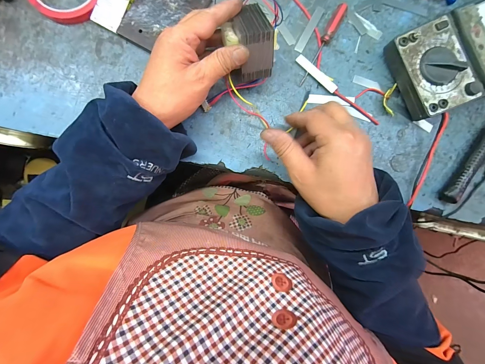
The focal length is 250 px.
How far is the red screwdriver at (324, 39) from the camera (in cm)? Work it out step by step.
Edges: (345, 3), (300, 85)
Physical size across the view ≈ 12.4 cm
Size in the image = √((345 - 300)² + (85 - 3)²) = 94 px
Distance = focal length · physical size / size in the image = 250 · 12.4 / 94 = 33.0 cm
